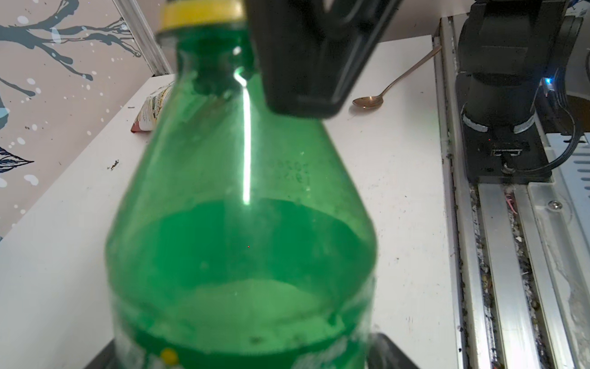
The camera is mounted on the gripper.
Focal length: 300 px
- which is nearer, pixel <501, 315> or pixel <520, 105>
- Pixel <501, 315>.
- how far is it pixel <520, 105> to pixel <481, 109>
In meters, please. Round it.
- Approximately 0.03 meters.
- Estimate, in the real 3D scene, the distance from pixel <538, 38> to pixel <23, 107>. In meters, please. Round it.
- Approximately 0.81 meters.
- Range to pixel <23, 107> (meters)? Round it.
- Approximately 0.54 meters.
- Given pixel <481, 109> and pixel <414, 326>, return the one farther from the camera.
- Pixel <481, 109>.
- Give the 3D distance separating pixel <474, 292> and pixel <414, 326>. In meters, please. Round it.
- Approximately 0.06 meters.
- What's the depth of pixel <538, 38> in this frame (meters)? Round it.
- Approximately 0.30 meters.
